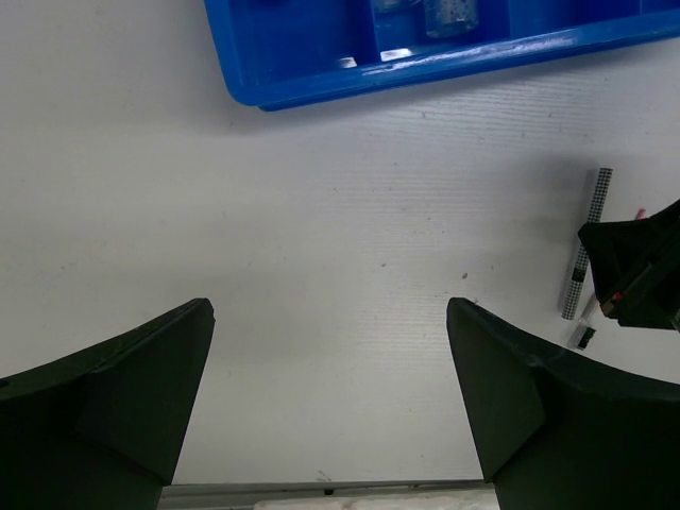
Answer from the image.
[request] Need depth of the surface at (x=86, y=237) from the camera.
[reply] Roughly 33.1 cm.
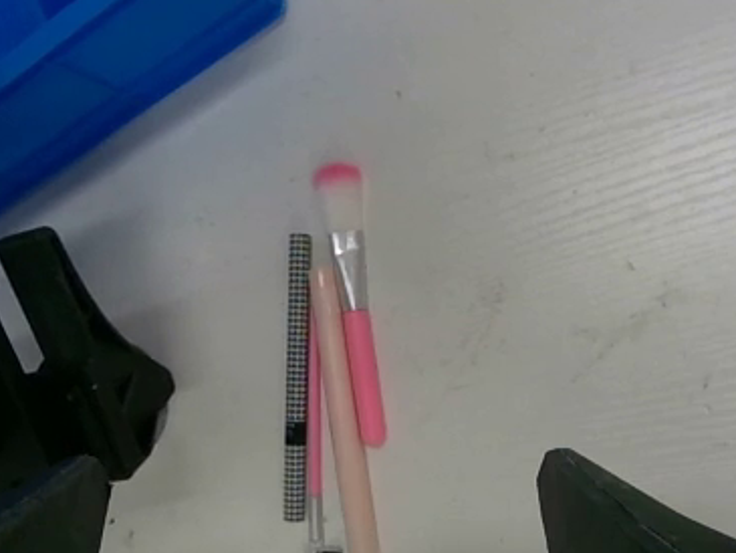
[request] Need depth of the surface at (x=162, y=388) from the camera.
[reply] Roughly 36.1 cm.
